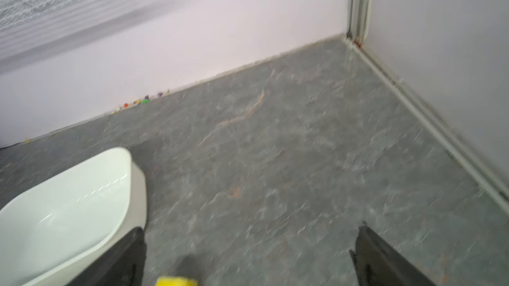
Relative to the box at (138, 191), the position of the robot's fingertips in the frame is lower.
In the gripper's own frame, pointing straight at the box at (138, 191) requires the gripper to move down.
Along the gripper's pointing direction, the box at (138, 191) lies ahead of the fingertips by 20 cm.
